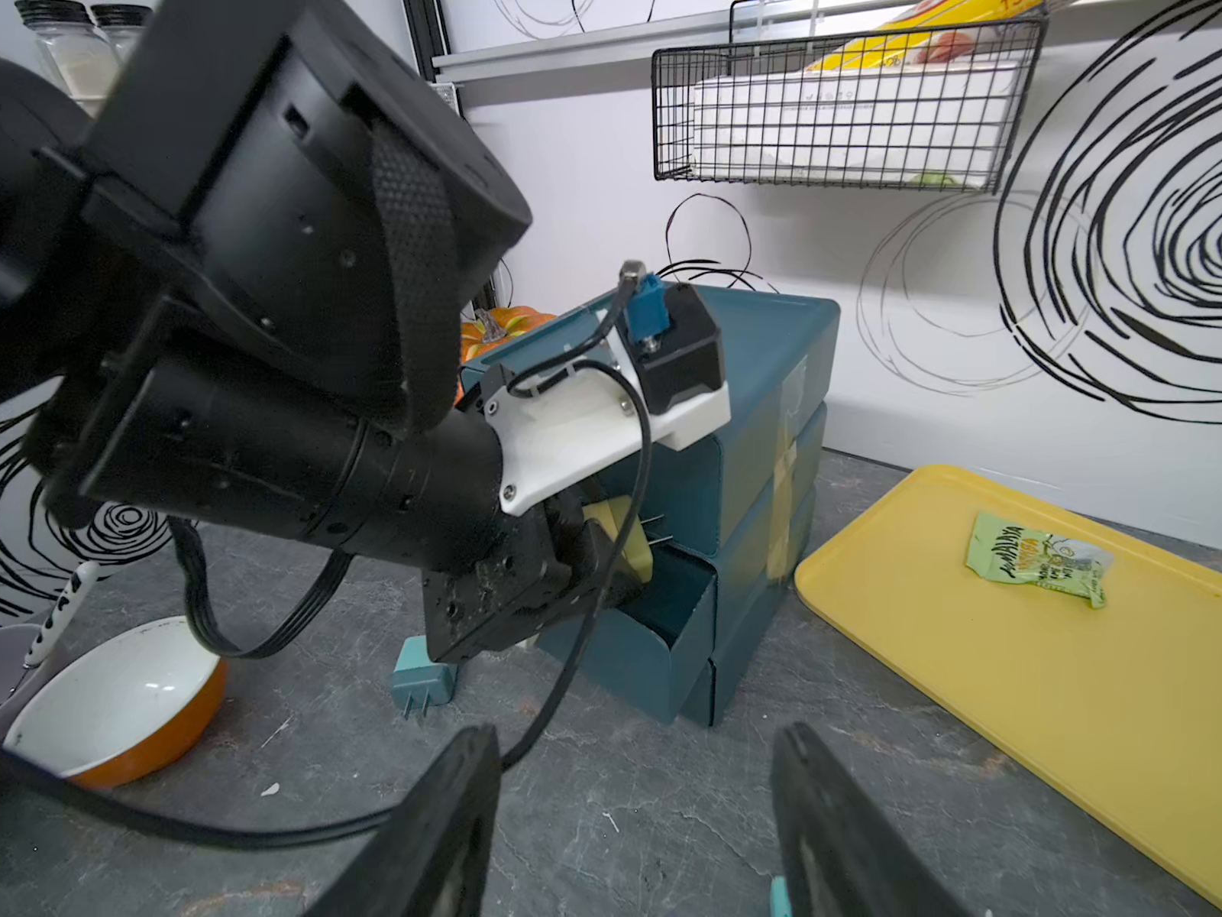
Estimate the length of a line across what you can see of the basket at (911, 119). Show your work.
Actual span ≈ 26.1 cm
Opposite edges: (653, 111), (1023, 102)
Apparent span = √((1023 - 653)² + (111 - 102)²) = 370 px
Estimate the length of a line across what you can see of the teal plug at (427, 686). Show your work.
Actual span ≈ 4.7 cm
Opposite edges: (398, 660), (445, 703)
Apparent span = √((445 - 398)² + (703 - 660)²) = 64 px
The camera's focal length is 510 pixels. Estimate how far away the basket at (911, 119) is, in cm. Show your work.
Depth = focal length · actual span / apparent span = 510 · 26.1 / 370 = 36.0 cm
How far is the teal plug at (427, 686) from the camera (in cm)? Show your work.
Depth = focal length · actual span / apparent span = 510 · 4.7 / 64 = 37.5 cm
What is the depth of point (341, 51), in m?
0.096
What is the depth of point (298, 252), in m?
0.106
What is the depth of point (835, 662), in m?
0.394
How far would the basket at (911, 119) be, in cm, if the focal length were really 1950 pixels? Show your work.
Depth = focal length · actual span / apparent span = 1950 · 26.1 / 370 = 137.6 cm
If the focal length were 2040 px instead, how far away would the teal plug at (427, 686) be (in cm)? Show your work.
Depth = focal length · actual span / apparent span = 2040 · 4.7 / 64 = 149.8 cm
